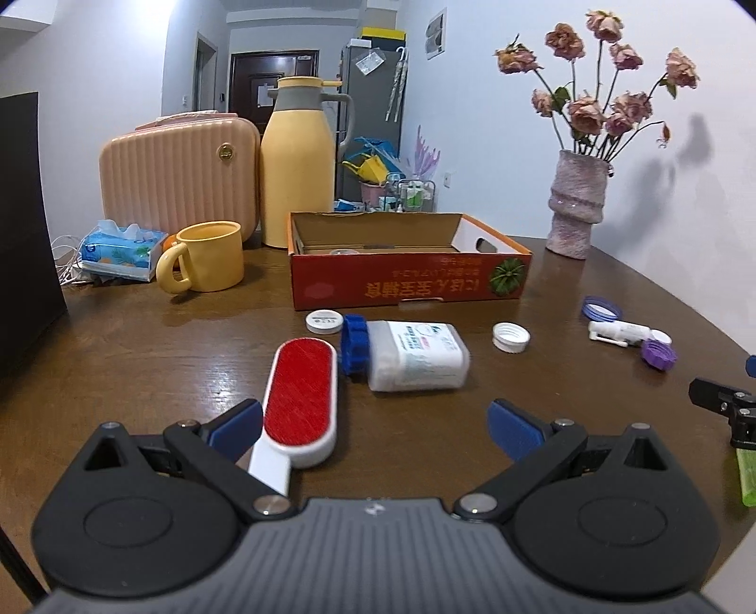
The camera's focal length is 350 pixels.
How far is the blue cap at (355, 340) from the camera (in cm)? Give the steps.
Actual size ≈ 5.2 cm
Edges: (355, 314), (355, 374)
Size in pixels = 374 − 314 = 60 px
Depth = focal length × actual size ÷ size in pixels = 350 × 5.2 ÷ 60 = 30.3 cm
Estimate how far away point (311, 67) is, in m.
3.81
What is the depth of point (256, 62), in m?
3.62
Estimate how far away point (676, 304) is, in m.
0.55
